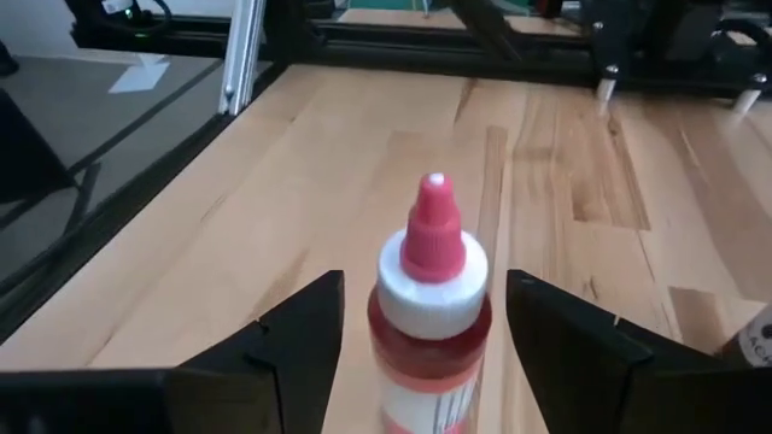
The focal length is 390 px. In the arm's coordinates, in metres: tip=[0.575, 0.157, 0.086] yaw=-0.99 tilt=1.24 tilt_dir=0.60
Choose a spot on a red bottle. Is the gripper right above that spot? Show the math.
Red bottle: at (430, 301)
Spot straight below the gripper: (429, 411)
Offset right in the image ≈ 0.000 m
Offset up in the image ≈ -0.017 m (measured parallel to the ground, though from here the point appears above the landing spot)
Image right, in the arm's axes = (cos(yaw), sin(yaw)) = (cos(-0.99), sin(-0.99)) = (0.549, -0.836)
Image up, in the arm's axes = (-sin(yaw), cos(yaw)) = (0.836, 0.549)
Move = offset right * image right + offset up * image up = 0.000 * (0.549, -0.836) + (-0.017) * (0.836, 0.549) = (-0.014, -0.009) m
New position = tip + move = (0.575, 0.157) + (-0.014, -0.009) = (0.561, 0.148) m
Length of the move = sqrt((-0.014)^2 + (-0.009)^2) = 0.017 m
Lined up (within 0.02 m)? 0.017 < 0.02, so yes
